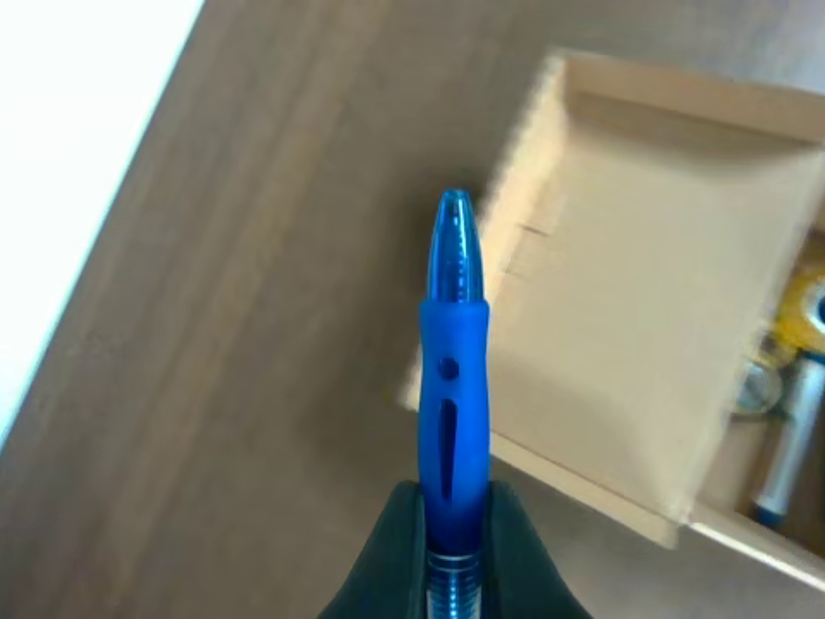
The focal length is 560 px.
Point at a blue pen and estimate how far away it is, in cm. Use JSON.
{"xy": [452, 423], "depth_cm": 8.3}
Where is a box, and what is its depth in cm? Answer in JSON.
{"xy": [674, 186], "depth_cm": 28.4}
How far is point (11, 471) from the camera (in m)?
0.43
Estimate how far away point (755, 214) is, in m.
0.27
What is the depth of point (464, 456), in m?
0.08
